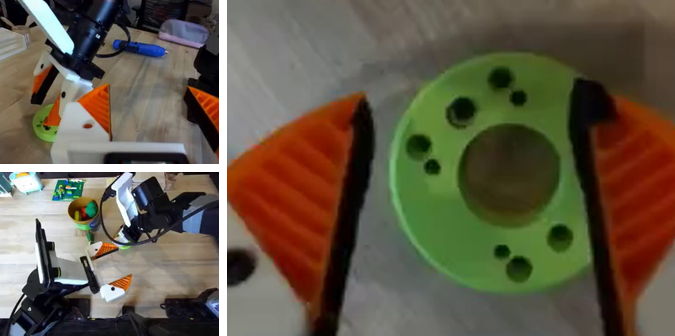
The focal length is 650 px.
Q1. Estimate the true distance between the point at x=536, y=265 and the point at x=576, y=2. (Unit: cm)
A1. 10.5 centimetres

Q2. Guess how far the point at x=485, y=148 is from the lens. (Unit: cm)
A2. 26.2 centimetres

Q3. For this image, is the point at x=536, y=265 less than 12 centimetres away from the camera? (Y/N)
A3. N

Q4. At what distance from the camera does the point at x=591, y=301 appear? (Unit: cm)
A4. 27.4 centimetres

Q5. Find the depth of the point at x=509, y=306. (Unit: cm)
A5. 27.6 centimetres

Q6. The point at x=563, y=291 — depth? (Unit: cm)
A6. 27.4 centimetres

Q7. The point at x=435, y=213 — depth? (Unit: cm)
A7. 25.1 centimetres

